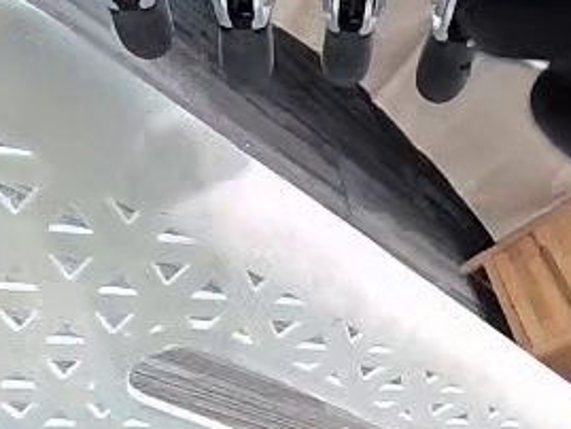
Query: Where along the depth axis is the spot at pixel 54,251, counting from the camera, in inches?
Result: 4.9
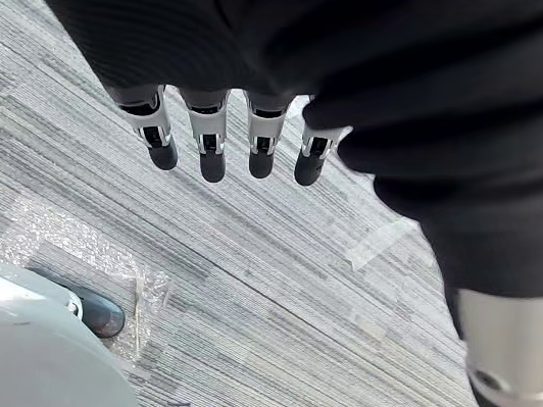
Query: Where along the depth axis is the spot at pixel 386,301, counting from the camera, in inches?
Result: 32.4
